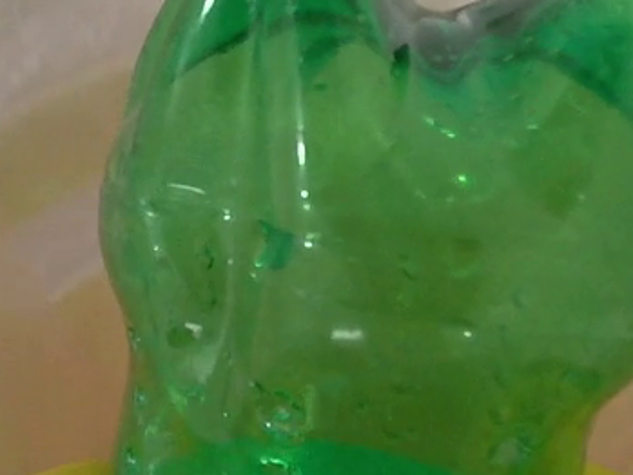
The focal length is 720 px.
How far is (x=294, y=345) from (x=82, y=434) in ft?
0.518

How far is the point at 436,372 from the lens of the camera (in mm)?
67

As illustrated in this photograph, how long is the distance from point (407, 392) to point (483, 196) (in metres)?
0.021

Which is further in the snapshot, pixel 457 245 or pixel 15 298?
pixel 15 298

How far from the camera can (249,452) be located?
0.063m

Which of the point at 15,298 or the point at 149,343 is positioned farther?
the point at 15,298

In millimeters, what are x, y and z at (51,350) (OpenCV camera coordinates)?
(-69, 29, 184)

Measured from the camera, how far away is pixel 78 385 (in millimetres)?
194

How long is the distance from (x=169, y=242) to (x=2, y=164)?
9.4cm

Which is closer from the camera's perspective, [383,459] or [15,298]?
[383,459]

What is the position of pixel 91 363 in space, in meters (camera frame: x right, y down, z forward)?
(-0.061, 0.034, 0.194)

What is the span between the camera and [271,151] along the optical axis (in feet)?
0.233

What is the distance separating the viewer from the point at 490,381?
2.68 inches

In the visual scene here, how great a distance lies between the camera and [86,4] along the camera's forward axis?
23.1 centimetres

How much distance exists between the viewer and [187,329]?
0.069 metres

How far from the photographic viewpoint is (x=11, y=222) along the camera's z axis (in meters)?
0.156

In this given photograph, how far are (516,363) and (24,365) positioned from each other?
5.73 inches

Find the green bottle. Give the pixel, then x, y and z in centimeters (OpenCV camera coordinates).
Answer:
(401, 327), at (0.8, 0.8, 6.7)
